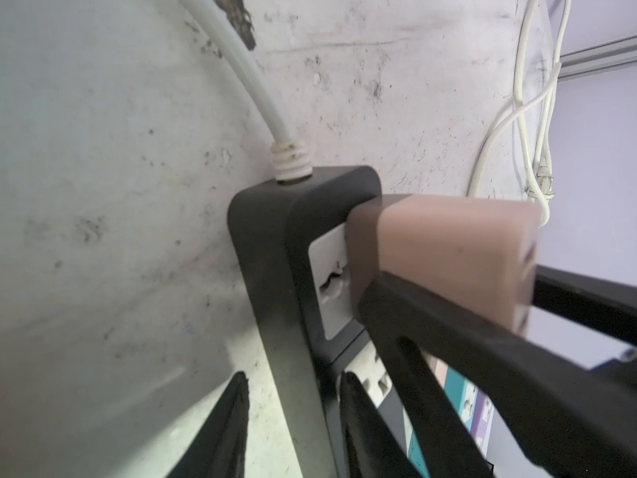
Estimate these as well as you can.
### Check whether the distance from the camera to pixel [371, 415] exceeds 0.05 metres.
yep

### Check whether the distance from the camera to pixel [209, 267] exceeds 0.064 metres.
yep

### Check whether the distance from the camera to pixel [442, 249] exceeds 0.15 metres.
nope

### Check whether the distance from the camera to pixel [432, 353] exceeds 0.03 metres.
yep

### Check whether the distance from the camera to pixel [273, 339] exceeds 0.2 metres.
nope

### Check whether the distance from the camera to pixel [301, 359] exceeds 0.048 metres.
yep

